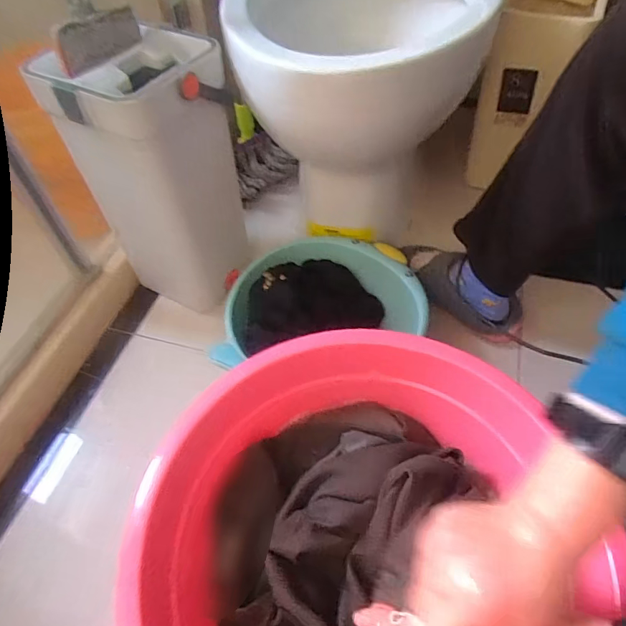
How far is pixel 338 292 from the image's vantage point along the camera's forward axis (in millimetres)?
669

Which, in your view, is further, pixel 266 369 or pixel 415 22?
pixel 415 22

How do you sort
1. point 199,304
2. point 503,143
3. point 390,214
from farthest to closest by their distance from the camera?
point 390,214 > point 503,143 > point 199,304

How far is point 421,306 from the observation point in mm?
695

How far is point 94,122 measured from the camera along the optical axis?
51.2 cm

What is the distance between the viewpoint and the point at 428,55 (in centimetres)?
47.9

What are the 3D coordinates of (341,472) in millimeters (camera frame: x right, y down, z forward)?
(31, 171, 490)

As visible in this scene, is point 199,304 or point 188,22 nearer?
point 199,304

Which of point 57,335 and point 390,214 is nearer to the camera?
point 57,335

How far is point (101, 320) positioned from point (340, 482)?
0.48 metres

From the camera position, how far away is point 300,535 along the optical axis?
1.457ft

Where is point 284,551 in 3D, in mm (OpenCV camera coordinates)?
(-27, 228, 440)

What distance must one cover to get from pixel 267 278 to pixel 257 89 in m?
0.25

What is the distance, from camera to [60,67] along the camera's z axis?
52.5 centimetres

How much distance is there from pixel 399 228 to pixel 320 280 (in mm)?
413

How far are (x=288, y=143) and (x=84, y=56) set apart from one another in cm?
25.1

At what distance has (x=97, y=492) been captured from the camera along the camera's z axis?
631 mm

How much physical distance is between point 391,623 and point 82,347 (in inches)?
23.88

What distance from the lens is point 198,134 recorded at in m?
0.59

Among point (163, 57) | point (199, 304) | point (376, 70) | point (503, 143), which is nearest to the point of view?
point (376, 70)

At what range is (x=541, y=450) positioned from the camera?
472 mm

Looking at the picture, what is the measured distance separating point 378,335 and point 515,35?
559 millimetres

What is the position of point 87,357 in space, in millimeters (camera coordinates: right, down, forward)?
(-354, 70, 728)
